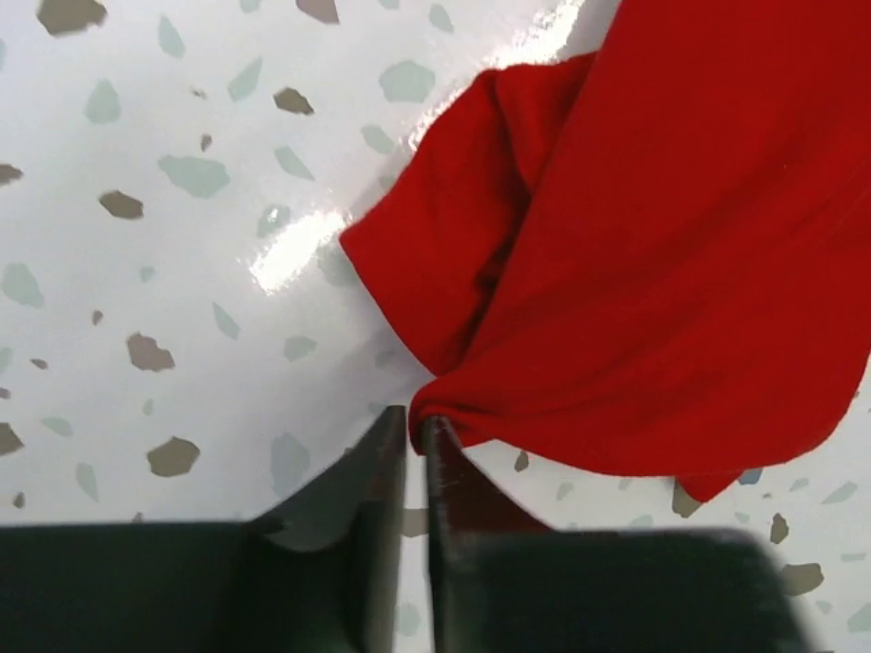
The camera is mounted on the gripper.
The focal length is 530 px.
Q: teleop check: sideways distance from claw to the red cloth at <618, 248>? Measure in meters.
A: Estimate: 0.060 m to the right.
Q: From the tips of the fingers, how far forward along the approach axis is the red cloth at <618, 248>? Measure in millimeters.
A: That'd be 41 mm.
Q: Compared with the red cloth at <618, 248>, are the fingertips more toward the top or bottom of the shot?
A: The fingertips are nearer the bottom of the shot than the red cloth at <618, 248>.
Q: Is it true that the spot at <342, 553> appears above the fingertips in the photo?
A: No.
